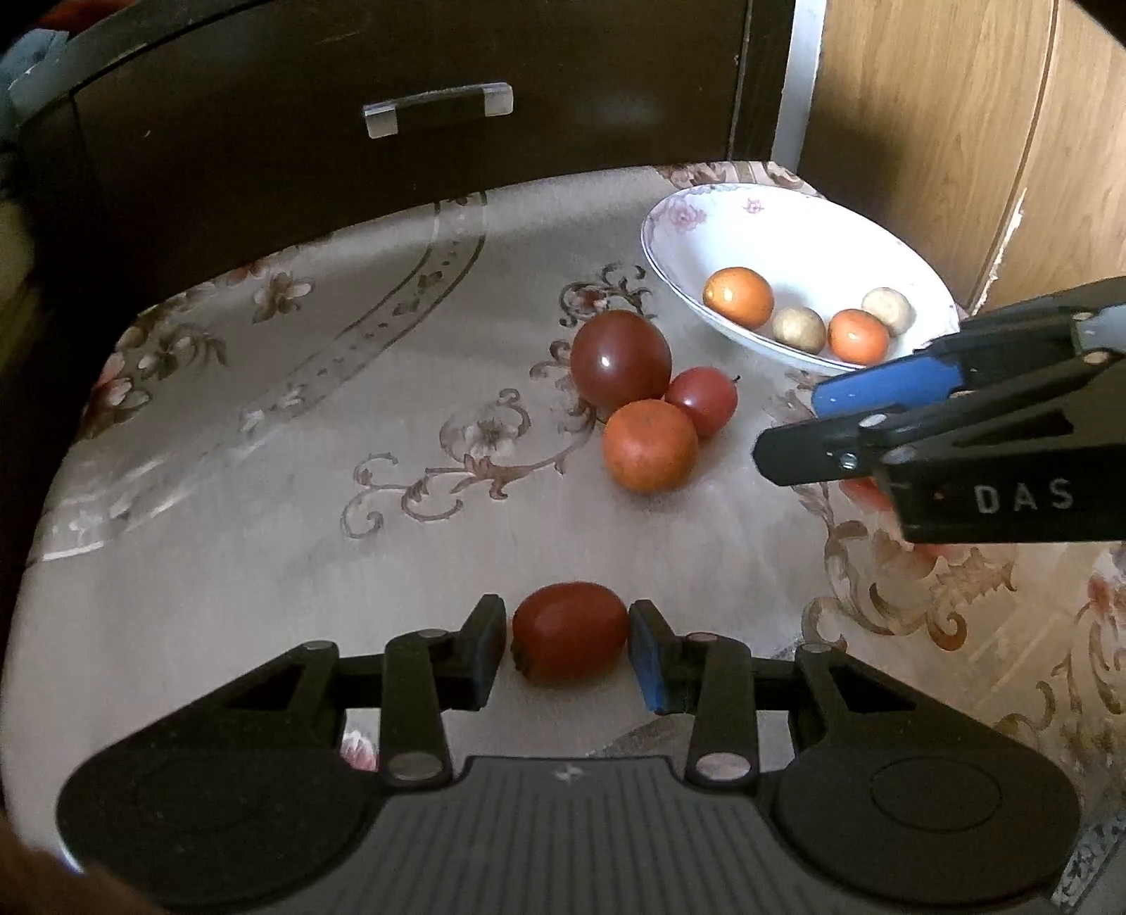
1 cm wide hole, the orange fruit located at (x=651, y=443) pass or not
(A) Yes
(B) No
(B) No
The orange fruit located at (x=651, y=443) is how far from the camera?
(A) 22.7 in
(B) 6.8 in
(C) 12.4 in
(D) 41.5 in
(B) 6.8 in
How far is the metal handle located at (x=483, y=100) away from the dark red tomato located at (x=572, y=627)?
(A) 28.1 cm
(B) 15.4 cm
(A) 28.1 cm
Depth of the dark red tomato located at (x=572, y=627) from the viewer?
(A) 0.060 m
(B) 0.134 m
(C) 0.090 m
(B) 0.134 m
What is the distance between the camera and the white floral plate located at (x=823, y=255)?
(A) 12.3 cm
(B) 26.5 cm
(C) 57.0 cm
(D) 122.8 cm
(B) 26.5 cm
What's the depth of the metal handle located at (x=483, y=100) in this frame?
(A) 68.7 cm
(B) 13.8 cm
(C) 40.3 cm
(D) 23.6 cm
(D) 23.6 cm
